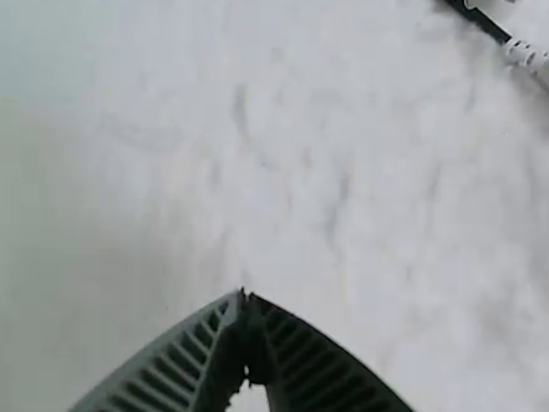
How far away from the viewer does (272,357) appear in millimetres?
108

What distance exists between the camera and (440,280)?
0.17 meters

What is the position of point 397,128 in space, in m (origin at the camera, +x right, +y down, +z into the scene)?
(0.040, -0.025, 0.184)

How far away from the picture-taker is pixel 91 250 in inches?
7.40

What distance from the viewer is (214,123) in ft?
0.63

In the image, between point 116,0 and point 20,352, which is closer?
point 20,352

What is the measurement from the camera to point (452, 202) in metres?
0.18

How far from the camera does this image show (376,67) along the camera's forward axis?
0.619 feet

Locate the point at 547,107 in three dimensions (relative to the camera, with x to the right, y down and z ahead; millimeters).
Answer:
(86, -31, 179)

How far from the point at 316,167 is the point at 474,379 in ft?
0.26

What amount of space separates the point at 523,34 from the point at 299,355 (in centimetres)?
13.8

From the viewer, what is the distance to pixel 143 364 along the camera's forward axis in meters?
0.10

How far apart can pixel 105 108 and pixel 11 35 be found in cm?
4.8

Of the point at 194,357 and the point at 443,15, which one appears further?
the point at 443,15

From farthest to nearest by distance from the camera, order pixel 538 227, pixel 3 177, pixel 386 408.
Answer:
pixel 3 177 → pixel 538 227 → pixel 386 408

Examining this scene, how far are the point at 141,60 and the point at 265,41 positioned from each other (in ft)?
0.15

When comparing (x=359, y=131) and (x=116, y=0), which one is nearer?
(x=359, y=131)

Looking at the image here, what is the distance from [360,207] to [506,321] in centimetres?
5.4

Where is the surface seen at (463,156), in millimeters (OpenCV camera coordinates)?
(60, -16, 180)

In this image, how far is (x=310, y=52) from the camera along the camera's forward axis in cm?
19.3

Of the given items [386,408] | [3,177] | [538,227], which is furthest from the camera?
[3,177]

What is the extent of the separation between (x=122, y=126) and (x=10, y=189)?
0.04m

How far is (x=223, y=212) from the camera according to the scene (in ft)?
0.61
